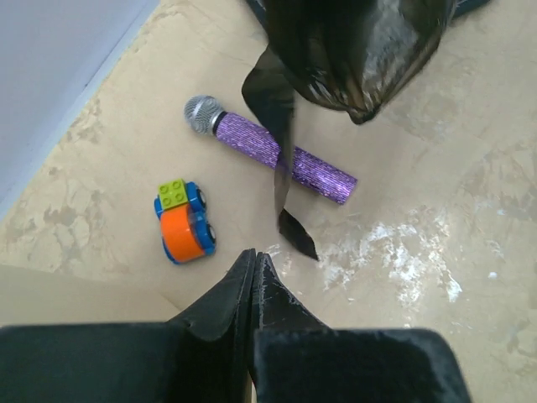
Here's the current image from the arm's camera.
(1) Is the orange-and-blue toy car more than 3 centimeters in width?
Solution: Yes
(2) The purple glittery microphone remains still. In the picture, must the orange-and-blue toy car travel down or up to get to it?
Solution: up
